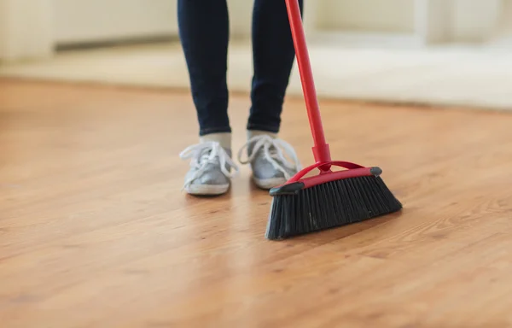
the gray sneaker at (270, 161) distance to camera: 276.2 cm
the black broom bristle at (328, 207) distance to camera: 241.0 cm
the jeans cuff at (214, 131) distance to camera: 277.8 cm
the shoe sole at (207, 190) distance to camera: 267.9 cm
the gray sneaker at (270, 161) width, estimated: 11.4 cm
